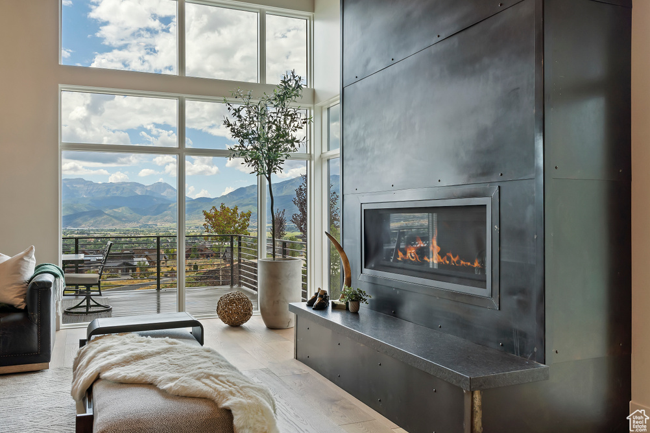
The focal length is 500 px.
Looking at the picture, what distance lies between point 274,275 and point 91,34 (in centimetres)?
321

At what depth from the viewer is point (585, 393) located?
240 centimetres

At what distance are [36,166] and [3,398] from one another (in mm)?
2590

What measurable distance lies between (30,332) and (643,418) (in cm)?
391

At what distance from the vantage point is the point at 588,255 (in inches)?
94.8

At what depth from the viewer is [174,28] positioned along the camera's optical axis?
18.3 feet

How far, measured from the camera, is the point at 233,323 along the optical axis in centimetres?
515

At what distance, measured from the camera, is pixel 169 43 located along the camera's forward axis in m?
5.55

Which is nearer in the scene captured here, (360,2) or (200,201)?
(360,2)

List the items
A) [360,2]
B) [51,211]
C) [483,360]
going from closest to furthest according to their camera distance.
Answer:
1. [483,360]
2. [360,2]
3. [51,211]

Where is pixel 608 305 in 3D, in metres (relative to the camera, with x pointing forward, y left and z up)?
(2.46, -1.40, -0.44)

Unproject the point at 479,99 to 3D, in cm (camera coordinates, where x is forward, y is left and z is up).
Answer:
(270, -84, 64)

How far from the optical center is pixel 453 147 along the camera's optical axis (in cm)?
288

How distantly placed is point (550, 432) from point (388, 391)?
85cm

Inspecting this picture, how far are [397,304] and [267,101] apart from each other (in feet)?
9.55

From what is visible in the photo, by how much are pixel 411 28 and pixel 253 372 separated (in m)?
2.69

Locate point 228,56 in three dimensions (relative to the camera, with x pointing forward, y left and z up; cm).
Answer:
(578, 112, 187)

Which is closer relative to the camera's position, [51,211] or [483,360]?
[483,360]

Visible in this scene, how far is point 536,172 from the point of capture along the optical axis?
232 centimetres

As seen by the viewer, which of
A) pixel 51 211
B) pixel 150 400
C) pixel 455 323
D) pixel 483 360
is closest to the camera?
pixel 150 400

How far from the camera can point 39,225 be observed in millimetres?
4938

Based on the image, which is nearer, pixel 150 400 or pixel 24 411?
pixel 150 400

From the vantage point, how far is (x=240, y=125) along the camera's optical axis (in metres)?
5.27
